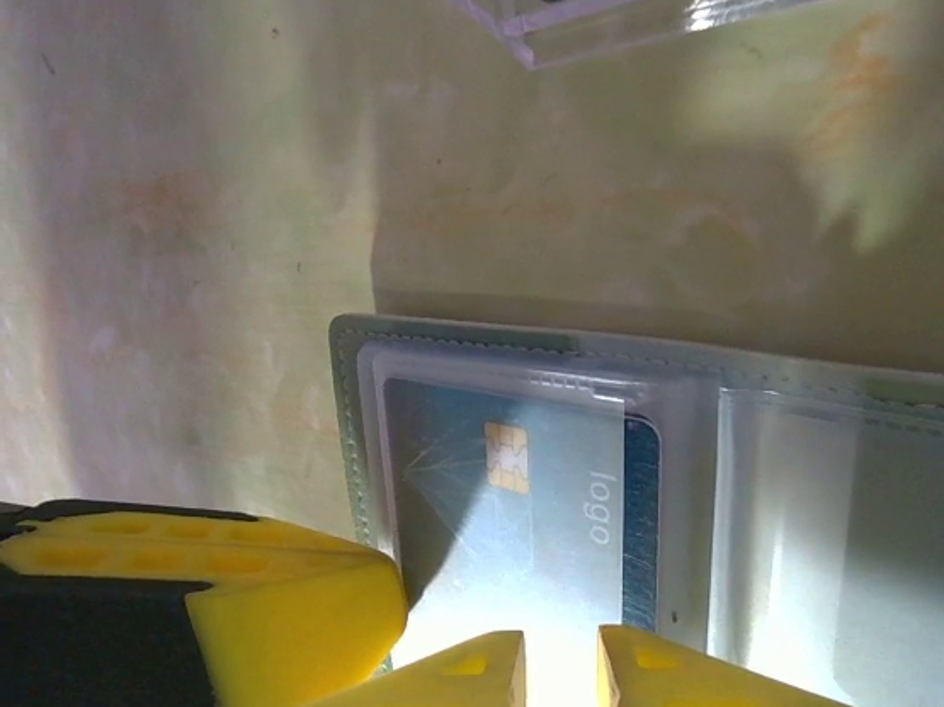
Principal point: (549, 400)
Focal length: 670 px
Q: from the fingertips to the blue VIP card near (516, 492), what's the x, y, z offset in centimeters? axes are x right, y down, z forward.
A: (-0.7, -2.2, 1.2)
